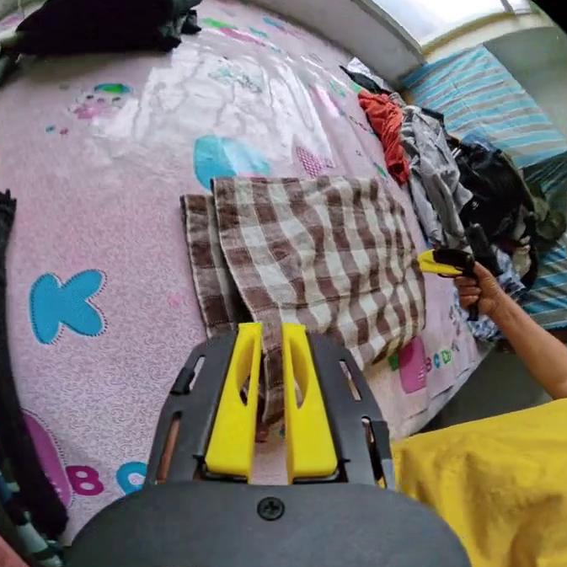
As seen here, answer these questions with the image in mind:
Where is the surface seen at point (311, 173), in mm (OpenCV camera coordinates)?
(61, -234, 482)

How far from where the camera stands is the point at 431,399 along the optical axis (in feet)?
1.71

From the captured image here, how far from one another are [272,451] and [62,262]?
0.35m

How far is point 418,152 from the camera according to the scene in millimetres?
829

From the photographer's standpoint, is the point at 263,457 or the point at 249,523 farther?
the point at 263,457

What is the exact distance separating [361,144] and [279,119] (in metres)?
0.34

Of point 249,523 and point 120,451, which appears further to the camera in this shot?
point 120,451

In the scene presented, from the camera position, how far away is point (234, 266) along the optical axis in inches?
10.99

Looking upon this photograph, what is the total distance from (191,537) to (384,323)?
416 mm

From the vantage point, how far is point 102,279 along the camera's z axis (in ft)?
0.72

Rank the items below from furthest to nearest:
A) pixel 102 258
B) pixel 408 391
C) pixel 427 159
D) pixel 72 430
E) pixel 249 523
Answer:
pixel 427 159 > pixel 408 391 > pixel 102 258 > pixel 72 430 > pixel 249 523

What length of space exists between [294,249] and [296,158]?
26.0 cm

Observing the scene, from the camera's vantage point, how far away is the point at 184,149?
331 mm

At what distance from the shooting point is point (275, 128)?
477 millimetres

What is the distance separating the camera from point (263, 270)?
29.7cm

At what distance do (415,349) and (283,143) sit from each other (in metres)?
0.55

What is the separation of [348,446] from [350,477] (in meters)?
0.01

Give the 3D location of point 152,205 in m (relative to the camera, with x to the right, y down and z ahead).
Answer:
(-0.169, -0.110, 0.279)

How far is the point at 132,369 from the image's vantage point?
0.21 metres

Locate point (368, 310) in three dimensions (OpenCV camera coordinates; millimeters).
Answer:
(139, 40, 373)

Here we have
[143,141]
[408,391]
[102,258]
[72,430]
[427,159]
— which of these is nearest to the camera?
[72,430]

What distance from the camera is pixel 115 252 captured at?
23.8 centimetres
